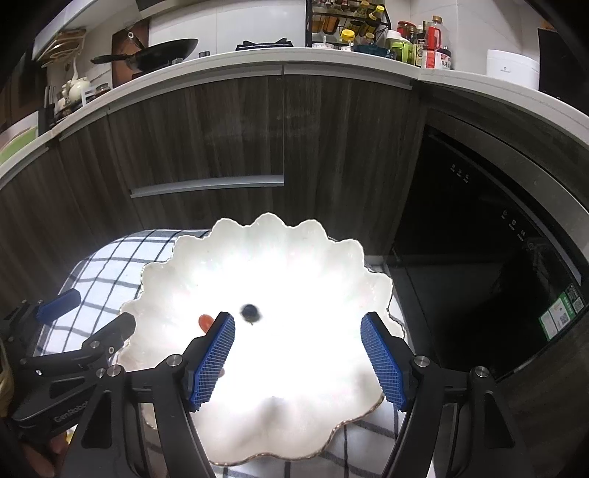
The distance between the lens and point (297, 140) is 58.7 centimeters.
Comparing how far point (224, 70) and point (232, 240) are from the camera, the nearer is point (232, 240).
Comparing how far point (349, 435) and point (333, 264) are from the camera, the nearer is point (349, 435).
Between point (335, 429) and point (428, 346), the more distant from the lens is point (428, 346).
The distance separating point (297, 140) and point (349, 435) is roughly 65.3 centimeters.
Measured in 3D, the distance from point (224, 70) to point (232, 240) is 49.0 centimeters.
